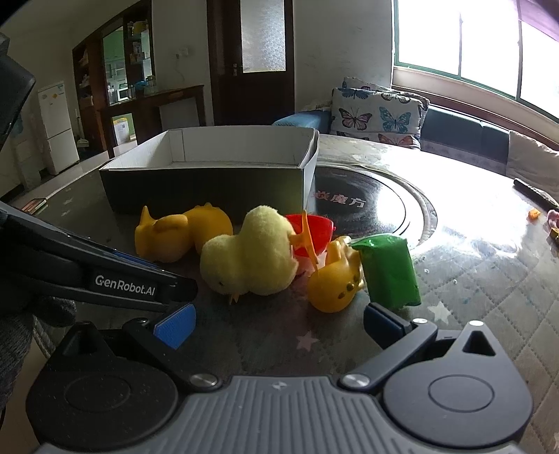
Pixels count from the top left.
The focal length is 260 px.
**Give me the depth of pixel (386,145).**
562 millimeters

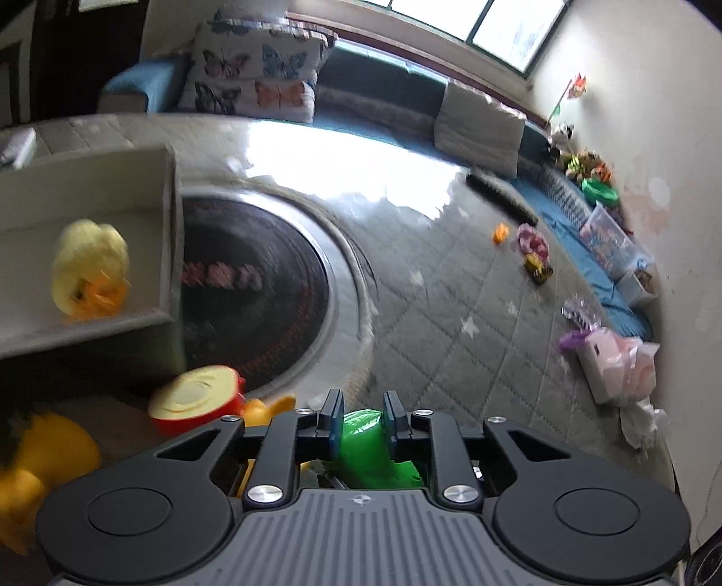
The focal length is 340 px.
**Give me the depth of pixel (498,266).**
417 millimeters

